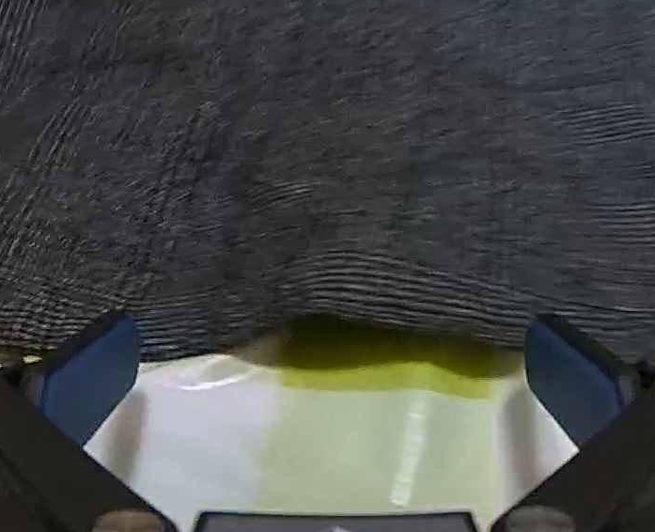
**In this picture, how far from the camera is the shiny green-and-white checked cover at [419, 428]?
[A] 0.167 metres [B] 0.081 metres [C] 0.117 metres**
[A]

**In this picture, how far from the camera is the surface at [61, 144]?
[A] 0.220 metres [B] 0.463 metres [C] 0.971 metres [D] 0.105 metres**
[A]

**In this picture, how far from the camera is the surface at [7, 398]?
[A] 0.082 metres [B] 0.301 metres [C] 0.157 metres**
[A]

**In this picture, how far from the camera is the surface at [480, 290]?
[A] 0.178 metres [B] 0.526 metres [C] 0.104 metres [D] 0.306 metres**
[A]

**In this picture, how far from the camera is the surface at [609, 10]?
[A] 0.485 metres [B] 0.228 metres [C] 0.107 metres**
[B]

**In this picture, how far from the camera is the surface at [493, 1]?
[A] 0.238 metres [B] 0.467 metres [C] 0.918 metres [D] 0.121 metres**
[A]

